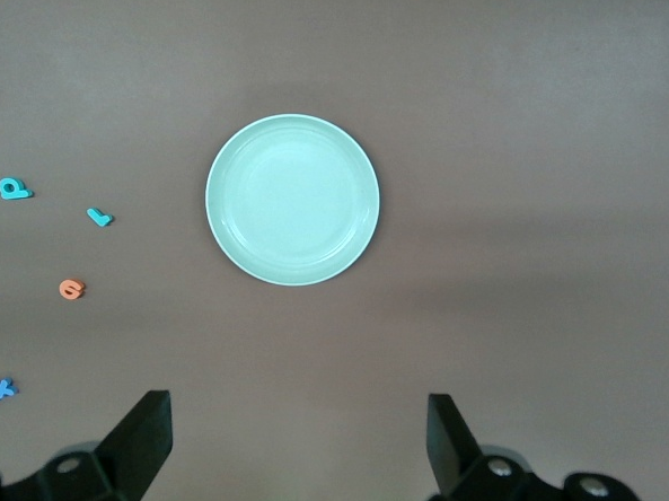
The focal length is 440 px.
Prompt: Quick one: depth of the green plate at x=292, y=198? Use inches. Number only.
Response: 20.3

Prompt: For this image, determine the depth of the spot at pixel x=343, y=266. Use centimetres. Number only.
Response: 51.9

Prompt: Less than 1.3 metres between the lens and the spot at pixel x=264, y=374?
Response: yes

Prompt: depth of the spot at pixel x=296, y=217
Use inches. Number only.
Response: 20.6

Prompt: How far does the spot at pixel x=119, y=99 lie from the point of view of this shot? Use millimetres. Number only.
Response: 488

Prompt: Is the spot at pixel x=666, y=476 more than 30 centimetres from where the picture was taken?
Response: yes

